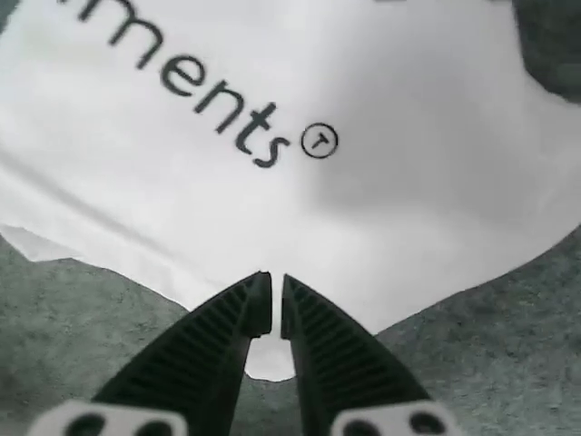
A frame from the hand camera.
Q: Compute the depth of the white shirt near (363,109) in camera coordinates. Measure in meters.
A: roughly 0.141 m
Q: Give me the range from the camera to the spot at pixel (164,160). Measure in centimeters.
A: roughly 15.5 cm
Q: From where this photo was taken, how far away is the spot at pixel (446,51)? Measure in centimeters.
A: roughly 13.0 cm
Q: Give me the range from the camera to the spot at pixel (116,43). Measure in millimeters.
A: roughly 132 mm
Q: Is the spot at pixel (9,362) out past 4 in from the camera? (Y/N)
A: Y
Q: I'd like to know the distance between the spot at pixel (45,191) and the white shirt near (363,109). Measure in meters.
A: roughly 0.129 m
